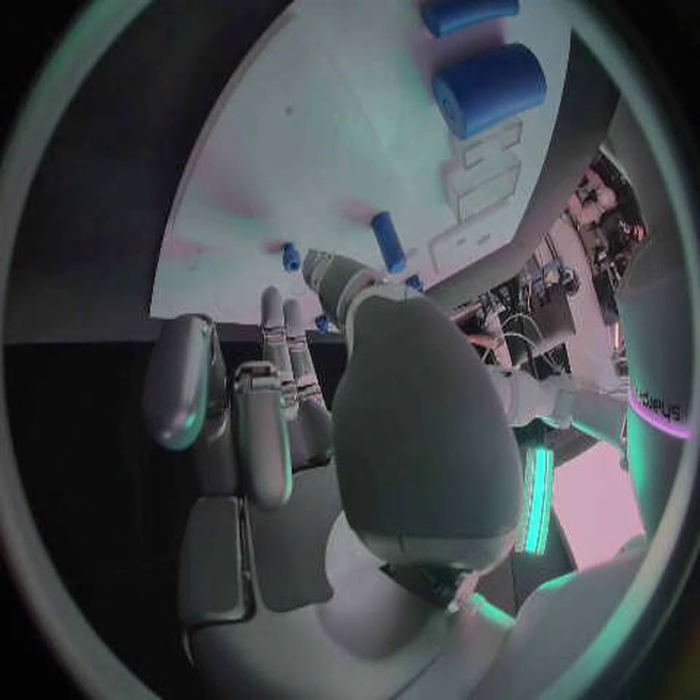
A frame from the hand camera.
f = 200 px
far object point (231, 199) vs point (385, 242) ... Point (385, 242)
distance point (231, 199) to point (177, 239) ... 4.6 cm
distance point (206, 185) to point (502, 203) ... 28.8 cm
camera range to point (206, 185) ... 7.8 cm
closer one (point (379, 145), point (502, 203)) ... Point (379, 145)
